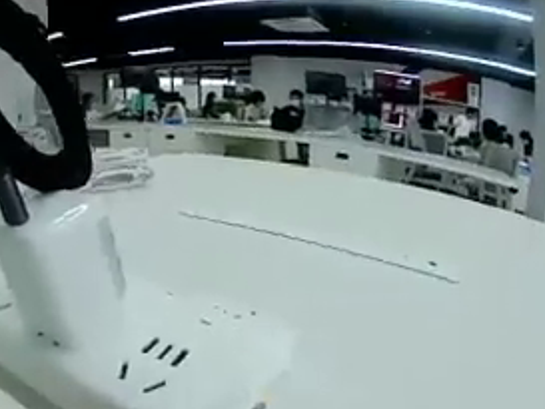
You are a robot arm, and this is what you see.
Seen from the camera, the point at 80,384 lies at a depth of 0.126 m.
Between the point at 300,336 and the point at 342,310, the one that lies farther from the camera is the point at 342,310.
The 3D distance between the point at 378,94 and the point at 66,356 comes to 5.286 m.
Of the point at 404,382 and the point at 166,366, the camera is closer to the point at 166,366.
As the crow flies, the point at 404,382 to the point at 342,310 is 0.078 m.
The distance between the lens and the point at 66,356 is 0.136 m.
